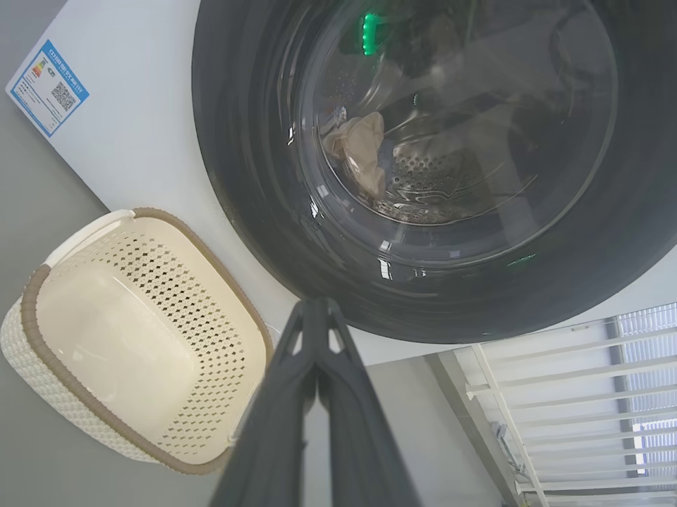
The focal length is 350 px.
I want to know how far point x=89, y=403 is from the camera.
283mm
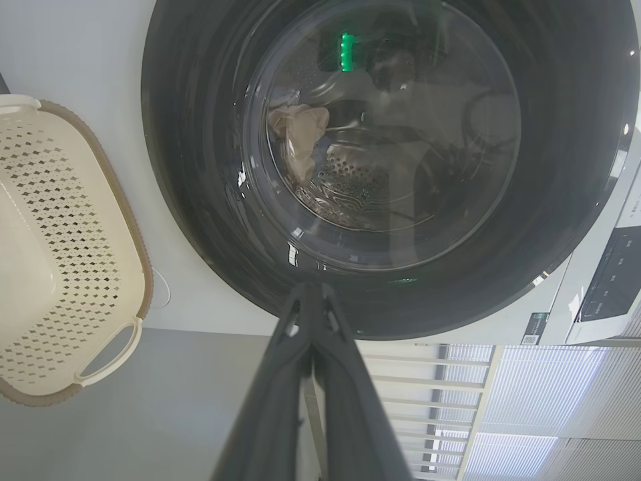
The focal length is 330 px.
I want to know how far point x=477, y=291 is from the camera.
368mm
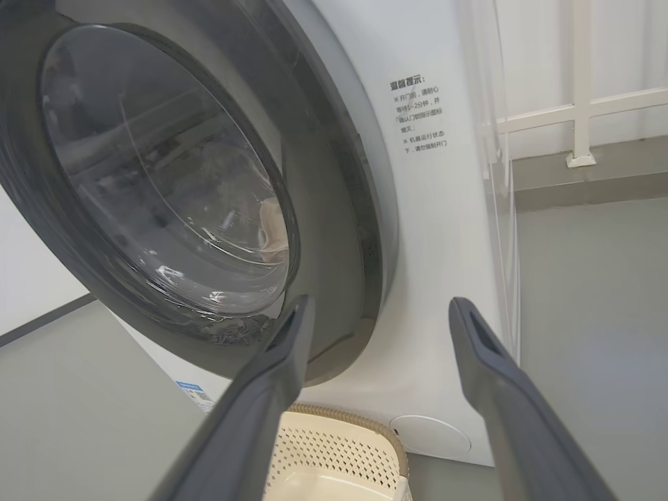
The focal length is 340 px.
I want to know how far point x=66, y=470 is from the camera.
726mm
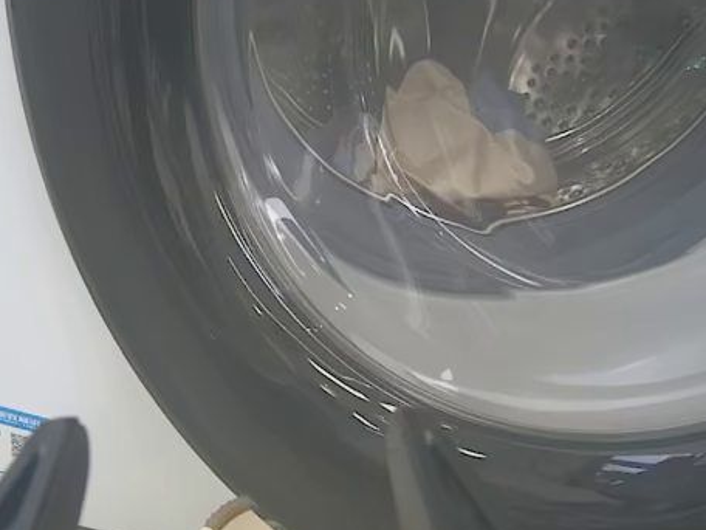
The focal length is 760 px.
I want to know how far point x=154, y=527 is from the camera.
560mm
